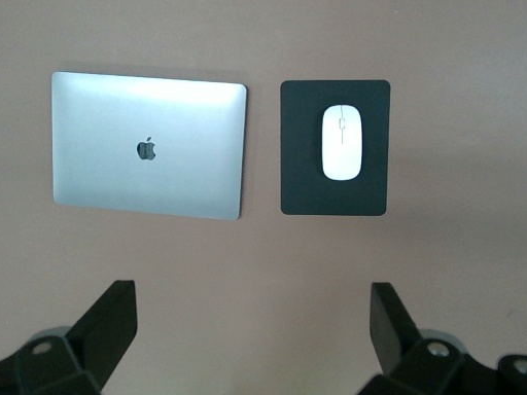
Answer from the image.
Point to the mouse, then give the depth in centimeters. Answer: <342, 142>, 57.8 cm
